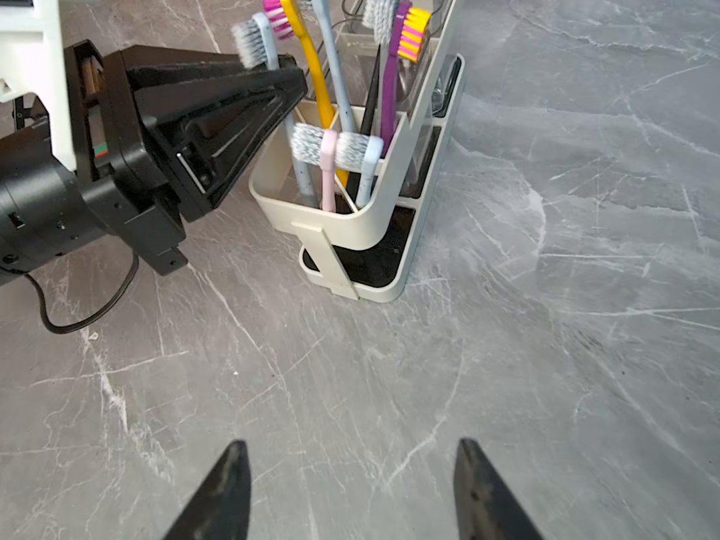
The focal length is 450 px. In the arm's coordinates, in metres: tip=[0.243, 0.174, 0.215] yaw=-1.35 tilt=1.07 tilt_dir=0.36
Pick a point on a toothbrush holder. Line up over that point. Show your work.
Toothbrush holder: pixel (373, 226)
Where the gripper would land: (439, 506)
Offset right in the image: about -0.017 m
Offset up in the image: about 0.121 m
Image right, in the arm's axes = (cos(yaw), sin(yaw)) = (cos(-1.35), sin(-1.35)) = (0.219, -0.976)
Image up, in the arm's axes = (-sin(yaw), cos(yaw)) = (0.976, 0.219)
Move = offset right * image right + offset up * image up = -0.017 * (0.219, -0.976) + 0.121 * (0.976, 0.219) = (0.114, 0.043) m
New position = tip + move = (0.243, 0.174) + (0.114, 0.043) = (0.357, 0.217) m
Distance to move = sqrt(0.114^2 + 0.043^2) = 0.122 m
Lined up to begin with (within 0.02 m)? 0.122 >= 0.02, so no
